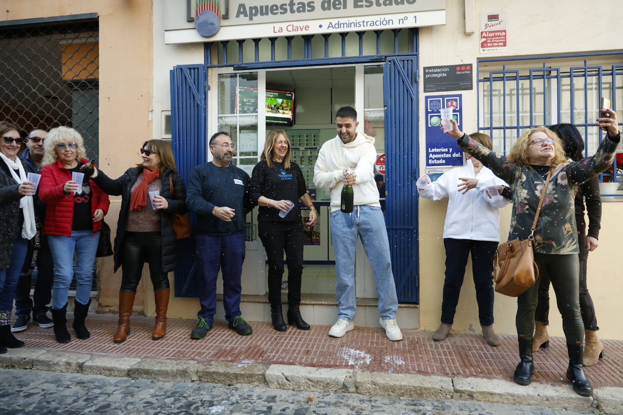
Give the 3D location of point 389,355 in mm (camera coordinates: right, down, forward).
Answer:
(712, 1356, 4004)

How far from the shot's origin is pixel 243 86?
5344mm

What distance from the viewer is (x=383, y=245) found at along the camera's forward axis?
446 centimetres

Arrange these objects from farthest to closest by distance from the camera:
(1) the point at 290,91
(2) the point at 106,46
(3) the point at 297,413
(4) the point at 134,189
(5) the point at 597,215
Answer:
1. (1) the point at 290,91
2. (2) the point at 106,46
3. (4) the point at 134,189
4. (5) the point at 597,215
5. (3) the point at 297,413

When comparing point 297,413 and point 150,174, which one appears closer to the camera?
point 297,413

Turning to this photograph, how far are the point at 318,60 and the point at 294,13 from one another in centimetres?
58

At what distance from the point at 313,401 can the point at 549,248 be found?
2116 millimetres

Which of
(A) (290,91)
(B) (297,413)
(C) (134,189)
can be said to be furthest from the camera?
(A) (290,91)

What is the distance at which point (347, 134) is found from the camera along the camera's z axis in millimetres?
4441

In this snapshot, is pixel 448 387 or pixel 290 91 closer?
pixel 448 387

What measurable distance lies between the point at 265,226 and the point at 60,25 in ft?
13.3

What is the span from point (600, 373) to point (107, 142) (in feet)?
18.6

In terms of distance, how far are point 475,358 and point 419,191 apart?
1.66 m

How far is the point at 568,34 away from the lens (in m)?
4.53

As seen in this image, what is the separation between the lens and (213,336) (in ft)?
15.0

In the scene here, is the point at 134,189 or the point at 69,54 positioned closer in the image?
the point at 134,189

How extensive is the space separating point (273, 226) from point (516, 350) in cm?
264

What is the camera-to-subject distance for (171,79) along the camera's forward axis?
5.17 m

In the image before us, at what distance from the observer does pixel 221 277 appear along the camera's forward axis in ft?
17.1

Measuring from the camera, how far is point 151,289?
5.29 meters

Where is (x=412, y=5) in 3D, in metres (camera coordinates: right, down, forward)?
(1.08, -2.15, 4.64)

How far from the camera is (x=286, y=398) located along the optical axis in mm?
3393

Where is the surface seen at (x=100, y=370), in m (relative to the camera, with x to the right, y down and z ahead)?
(-1.86, 1.43, 3.84)
